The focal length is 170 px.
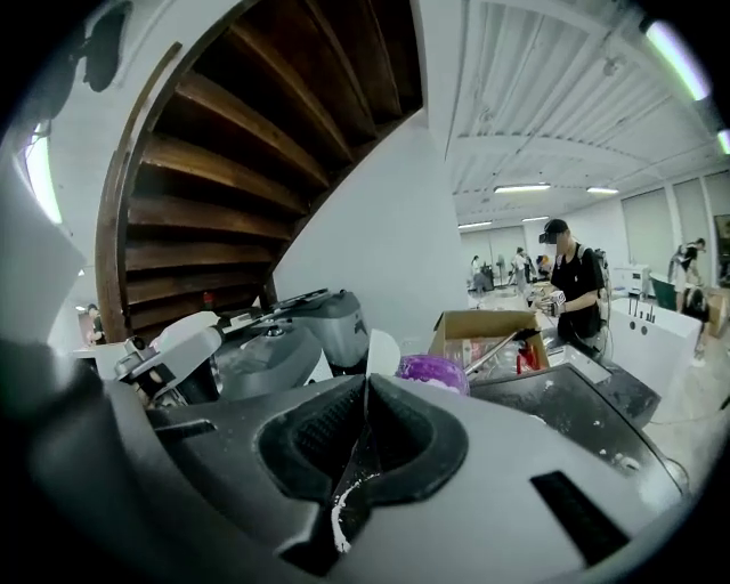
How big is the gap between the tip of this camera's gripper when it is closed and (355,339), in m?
0.958

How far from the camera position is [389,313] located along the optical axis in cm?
140.9

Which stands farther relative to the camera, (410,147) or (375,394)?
(410,147)

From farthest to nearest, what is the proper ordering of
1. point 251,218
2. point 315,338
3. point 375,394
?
1. point 251,218
2. point 315,338
3. point 375,394

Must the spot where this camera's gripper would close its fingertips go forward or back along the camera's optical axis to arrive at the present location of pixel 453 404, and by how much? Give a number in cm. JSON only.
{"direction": "back", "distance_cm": 4.5}

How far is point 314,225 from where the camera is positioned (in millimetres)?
1408

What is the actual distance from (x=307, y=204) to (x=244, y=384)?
1.427 metres

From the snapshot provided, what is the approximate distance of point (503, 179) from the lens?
2405mm

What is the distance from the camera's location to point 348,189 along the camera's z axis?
1285 millimetres

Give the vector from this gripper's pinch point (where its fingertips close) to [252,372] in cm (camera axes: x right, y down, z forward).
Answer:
(-21.8, 10.6, 17.3)

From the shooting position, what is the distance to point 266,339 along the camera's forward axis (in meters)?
0.367

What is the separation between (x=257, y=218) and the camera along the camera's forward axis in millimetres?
1065

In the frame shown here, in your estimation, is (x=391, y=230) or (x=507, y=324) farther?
(x=391, y=230)

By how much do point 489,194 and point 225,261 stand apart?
14.671 feet

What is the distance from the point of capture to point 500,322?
789 millimetres

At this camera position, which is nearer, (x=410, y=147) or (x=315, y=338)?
(x=315, y=338)

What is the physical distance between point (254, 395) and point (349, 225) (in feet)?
4.309

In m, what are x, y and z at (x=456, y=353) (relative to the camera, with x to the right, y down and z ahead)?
(0.470, 0.330, 0.825)

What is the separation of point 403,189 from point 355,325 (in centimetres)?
108.2

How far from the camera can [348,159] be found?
1.135 meters

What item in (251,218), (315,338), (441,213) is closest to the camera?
(315,338)

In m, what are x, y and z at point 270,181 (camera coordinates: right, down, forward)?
(-0.631, -0.709, 0.920)

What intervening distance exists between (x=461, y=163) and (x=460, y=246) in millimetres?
1859

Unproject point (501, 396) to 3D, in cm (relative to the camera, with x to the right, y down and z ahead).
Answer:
(33.1, 26.2, 32.3)

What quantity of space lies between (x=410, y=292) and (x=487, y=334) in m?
0.660

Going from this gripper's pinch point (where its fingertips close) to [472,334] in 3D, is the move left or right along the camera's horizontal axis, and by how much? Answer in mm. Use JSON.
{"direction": "right", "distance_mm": 594}

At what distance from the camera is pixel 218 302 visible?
4.036ft
